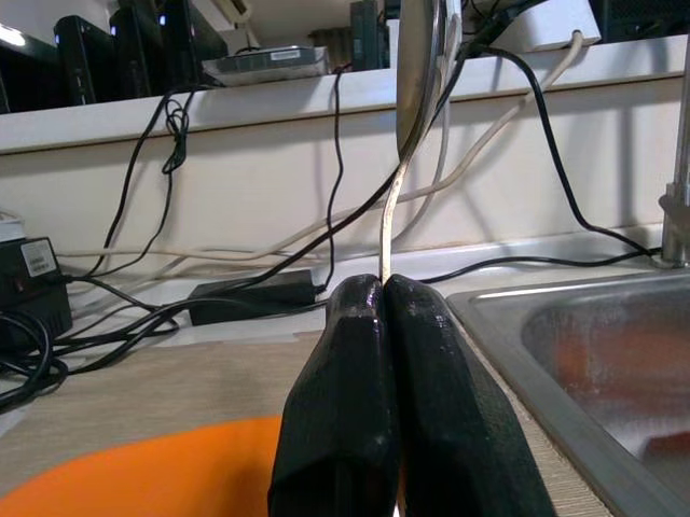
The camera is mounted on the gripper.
### Work out how far the point at (211,163) is from the camera's viewpoint.
49.6 cm

### The point at (226,107) is how far from the camera?
46.6 cm

### For the log: distance between the point at (625,140) and the point at (211,163)?
48.0 cm

### Depth-wise, how much farther is the point at (625,140) than the point at (159,403)?
19.6 cm

### distance the point at (451,220) and the point at (456,257)
4.6 cm

### how far away is the point at (9,275) from the point at (226,107)
27.3 cm

### How far does the point at (456,257) lie from the point of view of this shot?
52.5 cm

